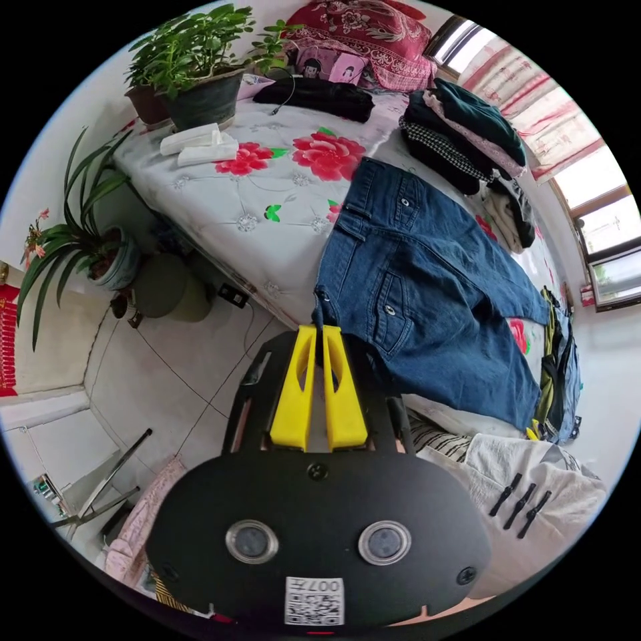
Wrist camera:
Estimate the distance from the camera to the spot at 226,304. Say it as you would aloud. One thousand twenty-five millimetres.
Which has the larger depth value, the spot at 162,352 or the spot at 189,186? The spot at 162,352.
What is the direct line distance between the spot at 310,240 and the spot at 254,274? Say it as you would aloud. One hundred ten millimetres.
